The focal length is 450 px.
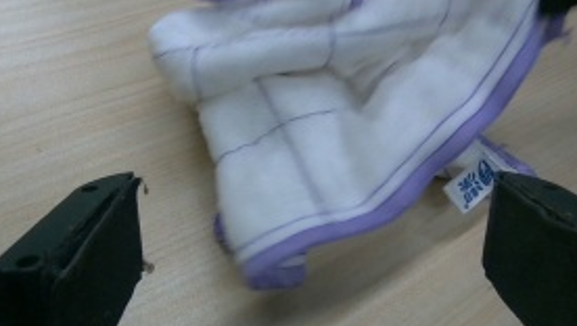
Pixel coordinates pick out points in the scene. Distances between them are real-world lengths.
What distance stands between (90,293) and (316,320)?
0.086m

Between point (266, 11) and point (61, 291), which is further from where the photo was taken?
point (266, 11)

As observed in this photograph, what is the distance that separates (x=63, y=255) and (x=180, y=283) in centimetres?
7.7

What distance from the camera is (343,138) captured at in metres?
0.143

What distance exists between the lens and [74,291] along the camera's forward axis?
6.6 cm

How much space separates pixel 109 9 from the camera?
0.215 m

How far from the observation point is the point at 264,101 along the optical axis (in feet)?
0.486

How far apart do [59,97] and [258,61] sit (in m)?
0.086

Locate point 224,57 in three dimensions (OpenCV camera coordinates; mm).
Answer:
(-21, -34, 146)

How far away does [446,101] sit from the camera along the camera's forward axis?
5.76 inches

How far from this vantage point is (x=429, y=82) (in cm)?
15.1

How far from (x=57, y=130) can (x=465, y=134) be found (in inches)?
5.61

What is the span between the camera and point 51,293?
0.200 feet

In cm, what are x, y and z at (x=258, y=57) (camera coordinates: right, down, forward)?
(-1.0, -3.4, 14.6)

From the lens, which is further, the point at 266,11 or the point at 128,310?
the point at 266,11

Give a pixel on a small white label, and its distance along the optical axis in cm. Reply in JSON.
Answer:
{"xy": [469, 189], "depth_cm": 17.2}

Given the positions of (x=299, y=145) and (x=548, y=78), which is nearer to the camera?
(x=299, y=145)

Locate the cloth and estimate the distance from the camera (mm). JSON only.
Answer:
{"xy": [348, 111], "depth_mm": 149}

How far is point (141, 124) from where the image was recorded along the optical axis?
175mm
